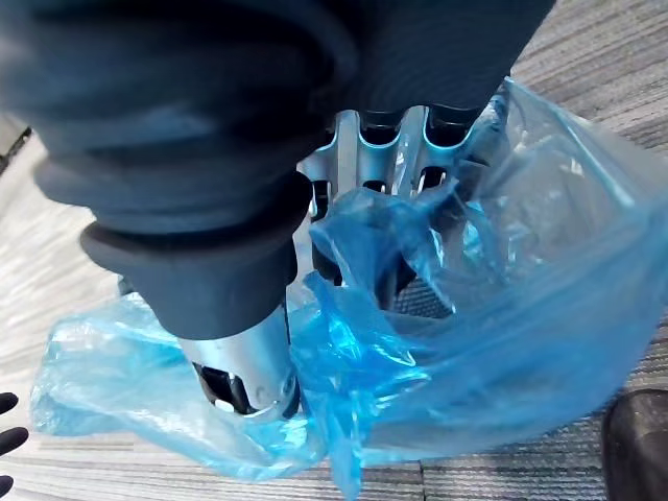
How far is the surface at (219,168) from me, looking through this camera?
About 0.055 m.

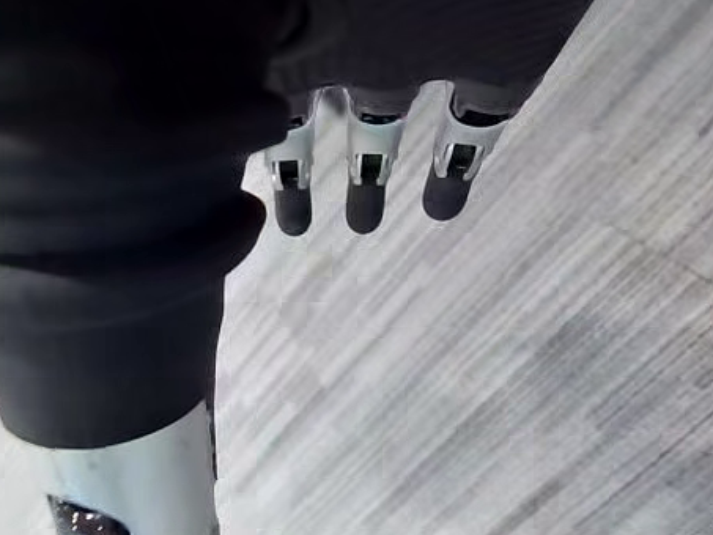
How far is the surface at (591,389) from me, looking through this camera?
About 0.586 m.

